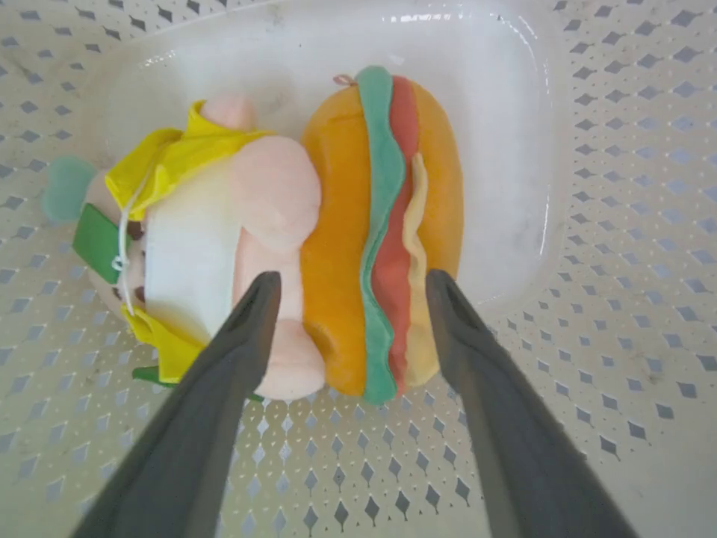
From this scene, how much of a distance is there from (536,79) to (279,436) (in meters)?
0.22

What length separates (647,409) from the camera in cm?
15.0

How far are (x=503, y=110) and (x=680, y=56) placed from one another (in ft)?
0.27

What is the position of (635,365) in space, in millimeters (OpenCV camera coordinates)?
(125, 44, 163)

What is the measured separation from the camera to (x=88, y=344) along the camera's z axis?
16.2 cm

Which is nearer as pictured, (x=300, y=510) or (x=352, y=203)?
(x=352, y=203)

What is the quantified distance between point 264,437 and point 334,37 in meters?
0.20

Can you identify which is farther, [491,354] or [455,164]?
[455,164]

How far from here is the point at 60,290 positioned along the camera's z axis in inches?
6.08

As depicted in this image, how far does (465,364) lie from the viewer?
2.95 inches

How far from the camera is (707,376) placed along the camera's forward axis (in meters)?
0.14

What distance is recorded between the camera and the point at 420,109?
129 millimetres

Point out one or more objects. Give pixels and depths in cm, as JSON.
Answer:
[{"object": "toy", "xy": [365, 225], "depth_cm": 12.5}]

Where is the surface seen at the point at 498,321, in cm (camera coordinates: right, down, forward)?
(8.5, 3.2, 22.4)

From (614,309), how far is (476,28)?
157 millimetres

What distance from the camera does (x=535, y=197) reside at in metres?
0.21

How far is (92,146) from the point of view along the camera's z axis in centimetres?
17.3
